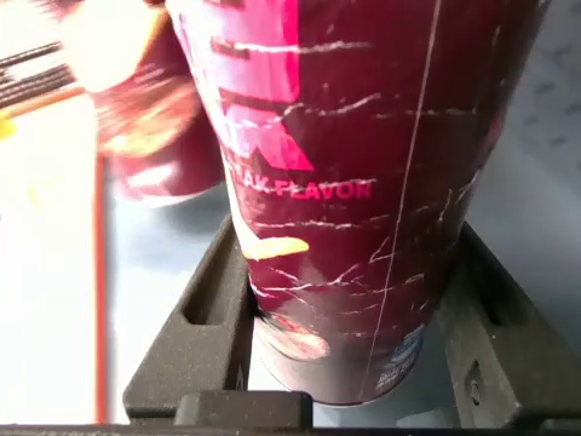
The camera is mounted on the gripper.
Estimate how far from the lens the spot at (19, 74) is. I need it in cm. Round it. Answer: 60
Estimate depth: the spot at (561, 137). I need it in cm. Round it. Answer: 24
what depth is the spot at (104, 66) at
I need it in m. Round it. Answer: 0.17
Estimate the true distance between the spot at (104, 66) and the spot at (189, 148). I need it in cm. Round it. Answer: 5
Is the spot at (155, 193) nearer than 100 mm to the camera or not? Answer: no
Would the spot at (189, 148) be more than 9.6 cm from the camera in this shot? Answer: yes
